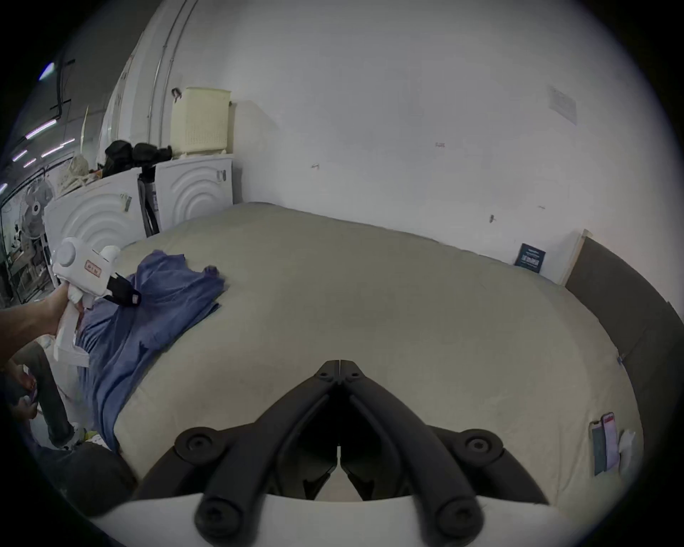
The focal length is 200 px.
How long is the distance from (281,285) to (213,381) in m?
0.264

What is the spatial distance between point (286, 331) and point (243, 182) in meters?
1.361

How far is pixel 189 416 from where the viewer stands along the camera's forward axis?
17.3 centimetres

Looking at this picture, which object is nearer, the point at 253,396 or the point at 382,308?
the point at 253,396

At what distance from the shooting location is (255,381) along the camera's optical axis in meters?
0.247

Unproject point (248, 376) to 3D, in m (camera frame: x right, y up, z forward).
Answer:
(-0.136, -0.149, 0.251)

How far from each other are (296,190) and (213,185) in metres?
0.544

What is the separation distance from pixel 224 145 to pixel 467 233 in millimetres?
1627

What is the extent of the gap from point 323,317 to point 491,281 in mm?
609

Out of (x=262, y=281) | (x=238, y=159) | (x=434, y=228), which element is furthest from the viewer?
(x=238, y=159)

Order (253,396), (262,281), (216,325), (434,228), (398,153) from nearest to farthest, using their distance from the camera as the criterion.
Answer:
(253,396) < (216,325) < (262,281) < (398,153) < (434,228)

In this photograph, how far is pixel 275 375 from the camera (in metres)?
0.260

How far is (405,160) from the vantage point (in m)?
0.853

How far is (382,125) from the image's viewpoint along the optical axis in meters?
0.813

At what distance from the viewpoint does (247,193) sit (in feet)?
4.273

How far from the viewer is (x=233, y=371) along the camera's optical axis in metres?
0.251

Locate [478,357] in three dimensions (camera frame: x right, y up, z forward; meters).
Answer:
(0.263, -0.160, 0.311)

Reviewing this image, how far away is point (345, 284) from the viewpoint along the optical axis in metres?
0.485

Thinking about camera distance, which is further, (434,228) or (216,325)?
(434,228)

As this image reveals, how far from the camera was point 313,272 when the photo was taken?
518mm

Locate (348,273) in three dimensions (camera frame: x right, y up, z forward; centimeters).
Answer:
(1.6, 0.2, 53.4)

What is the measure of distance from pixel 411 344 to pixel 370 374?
0.337ft

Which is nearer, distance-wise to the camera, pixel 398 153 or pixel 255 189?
pixel 398 153
